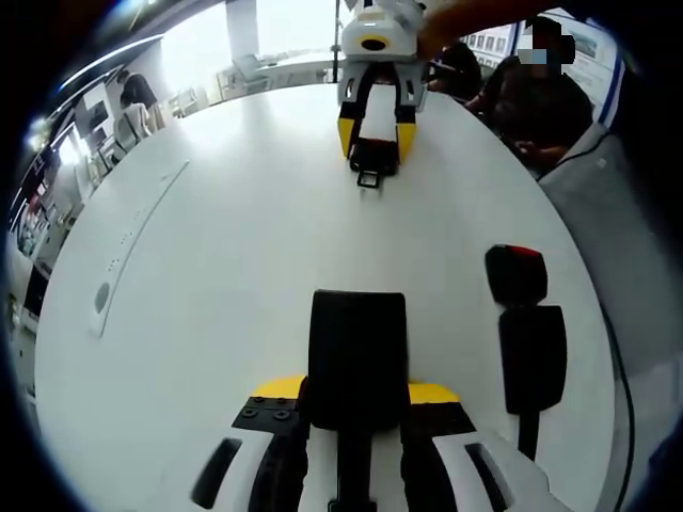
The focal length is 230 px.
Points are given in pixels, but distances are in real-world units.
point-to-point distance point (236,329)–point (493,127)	1.148 metres
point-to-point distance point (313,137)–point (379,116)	0.144 metres
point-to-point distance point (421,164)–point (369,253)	0.157 metres
